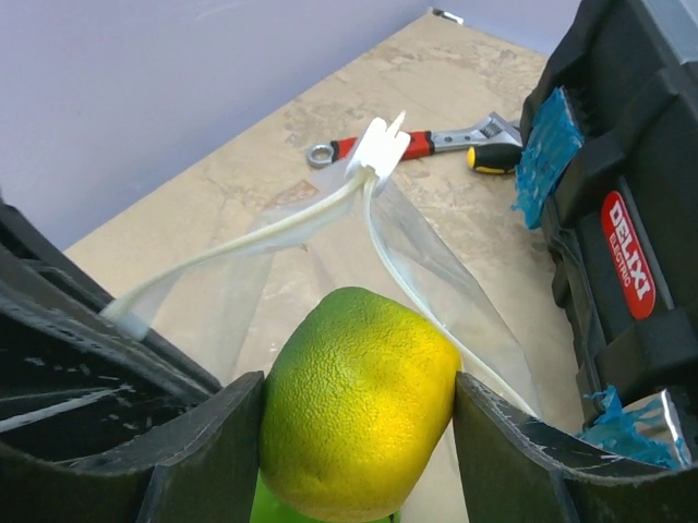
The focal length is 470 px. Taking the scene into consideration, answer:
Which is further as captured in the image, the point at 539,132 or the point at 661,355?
the point at 539,132

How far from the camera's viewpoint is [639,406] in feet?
0.67

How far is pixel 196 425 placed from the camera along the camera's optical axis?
9.3 cm

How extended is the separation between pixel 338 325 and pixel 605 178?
0.21m

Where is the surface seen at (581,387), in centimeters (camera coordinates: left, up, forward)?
(-12.9, -6.9, 25.4)

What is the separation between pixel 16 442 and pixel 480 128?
49.3 cm

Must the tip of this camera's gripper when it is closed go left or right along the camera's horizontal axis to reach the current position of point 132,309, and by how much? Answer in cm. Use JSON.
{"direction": "left", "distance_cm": 6.0}

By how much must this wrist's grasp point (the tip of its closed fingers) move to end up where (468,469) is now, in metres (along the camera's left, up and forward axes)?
(-0.026, -0.014, -0.030)

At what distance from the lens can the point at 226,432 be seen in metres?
0.09

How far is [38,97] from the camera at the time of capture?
1.345 feet

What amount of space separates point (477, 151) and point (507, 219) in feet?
0.25

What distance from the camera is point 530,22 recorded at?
610 mm

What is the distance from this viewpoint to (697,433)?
0.607 feet

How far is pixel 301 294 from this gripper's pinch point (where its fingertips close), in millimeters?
274

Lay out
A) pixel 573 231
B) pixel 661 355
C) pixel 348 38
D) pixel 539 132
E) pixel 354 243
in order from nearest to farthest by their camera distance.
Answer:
pixel 661 355 → pixel 573 231 → pixel 539 132 → pixel 354 243 → pixel 348 38

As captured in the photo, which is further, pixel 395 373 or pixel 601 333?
pixel 601 333

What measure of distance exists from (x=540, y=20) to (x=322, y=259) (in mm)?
444

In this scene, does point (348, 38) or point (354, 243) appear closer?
point (354, 243)

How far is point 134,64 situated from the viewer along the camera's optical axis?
0.45 m

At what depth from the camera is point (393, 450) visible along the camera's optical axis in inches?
4.76

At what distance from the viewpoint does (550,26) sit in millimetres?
595

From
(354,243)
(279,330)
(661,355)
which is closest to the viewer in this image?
(661,355)

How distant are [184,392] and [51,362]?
0.03 m

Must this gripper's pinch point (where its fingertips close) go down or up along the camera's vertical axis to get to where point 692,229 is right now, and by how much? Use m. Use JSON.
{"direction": "up", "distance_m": 0.052}

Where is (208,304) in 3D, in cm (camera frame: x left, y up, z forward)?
(12.2, -3.8, 41.7)

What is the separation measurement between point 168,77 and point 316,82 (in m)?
0.21

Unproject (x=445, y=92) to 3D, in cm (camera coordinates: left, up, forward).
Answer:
(-11.8, 20.6, 57.2)
